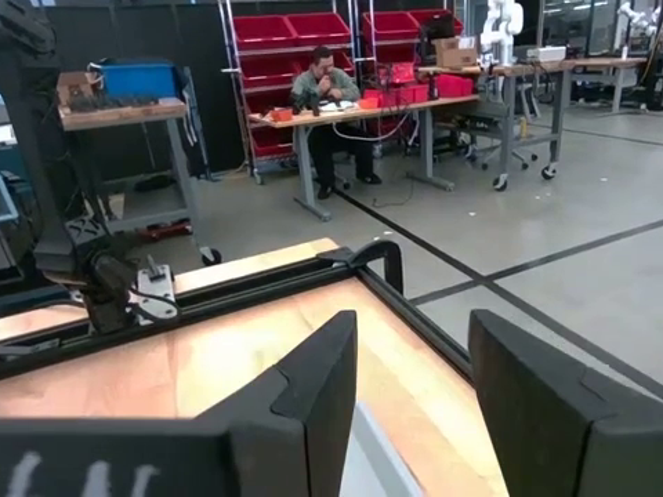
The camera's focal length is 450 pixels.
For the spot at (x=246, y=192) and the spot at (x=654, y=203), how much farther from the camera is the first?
1.21 m

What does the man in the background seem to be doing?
He is sitting at a workbench with a hand raised to his face.

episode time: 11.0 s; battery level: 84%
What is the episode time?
11.0 s

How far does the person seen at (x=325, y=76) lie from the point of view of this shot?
3.46 m

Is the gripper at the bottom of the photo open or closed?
Open

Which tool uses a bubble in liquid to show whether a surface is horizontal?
A spirit level

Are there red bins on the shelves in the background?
Yes, there are

